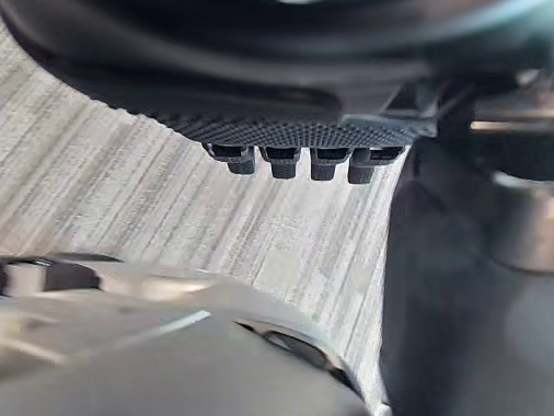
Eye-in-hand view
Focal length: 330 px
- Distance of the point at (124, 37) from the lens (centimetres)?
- 5.0 centimetres
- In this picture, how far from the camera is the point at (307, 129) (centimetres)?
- 7.0 centimetres
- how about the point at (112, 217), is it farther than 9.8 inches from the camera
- Yes
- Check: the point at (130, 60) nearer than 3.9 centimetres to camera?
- No
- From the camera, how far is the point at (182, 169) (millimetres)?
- 590 millimetres
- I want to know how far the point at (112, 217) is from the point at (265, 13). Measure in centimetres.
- 56.4 centimetres
